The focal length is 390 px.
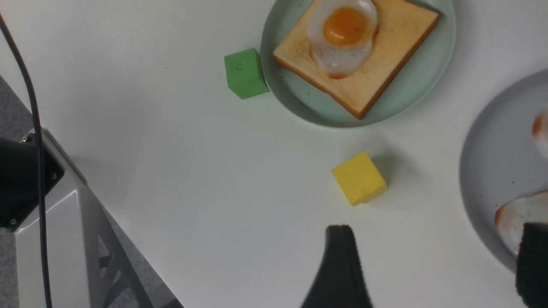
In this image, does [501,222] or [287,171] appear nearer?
[501,222]

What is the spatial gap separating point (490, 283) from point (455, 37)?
0.21 metres

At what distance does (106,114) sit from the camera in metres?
0.47

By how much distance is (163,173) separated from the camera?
433 millimetres

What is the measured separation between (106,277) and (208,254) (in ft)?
0.58

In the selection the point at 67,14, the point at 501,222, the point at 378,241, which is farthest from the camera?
the point at 67,14

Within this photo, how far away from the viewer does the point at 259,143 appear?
0.41 metres

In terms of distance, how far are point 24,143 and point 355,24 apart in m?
0.42

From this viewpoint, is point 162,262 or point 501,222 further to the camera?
point 162,262

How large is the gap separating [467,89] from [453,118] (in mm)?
30

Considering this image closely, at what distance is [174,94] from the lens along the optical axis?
0.45m

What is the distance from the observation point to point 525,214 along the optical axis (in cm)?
31.0

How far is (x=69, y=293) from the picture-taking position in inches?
17.35

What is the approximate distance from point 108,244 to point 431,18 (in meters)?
0.46

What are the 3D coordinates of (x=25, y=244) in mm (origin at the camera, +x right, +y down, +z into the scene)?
(-306, 99, 465)

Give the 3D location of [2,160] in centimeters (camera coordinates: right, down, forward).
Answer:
(-30.3, -0.1, 42.1)

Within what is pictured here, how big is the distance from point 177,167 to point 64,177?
0.471ft

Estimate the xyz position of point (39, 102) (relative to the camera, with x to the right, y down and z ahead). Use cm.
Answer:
(-32.0, -7.8, 51.4)

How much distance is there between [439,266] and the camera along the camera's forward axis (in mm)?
331

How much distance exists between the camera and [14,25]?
1.846 ft

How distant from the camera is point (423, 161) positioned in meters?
0.35

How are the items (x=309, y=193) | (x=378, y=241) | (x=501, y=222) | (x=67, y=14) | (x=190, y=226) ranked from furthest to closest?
(x=67, y=14), (x=190, y=226), (x=309, y=193), (x=378, y=241), (x=501, y=222)

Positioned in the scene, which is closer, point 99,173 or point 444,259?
point 444,259
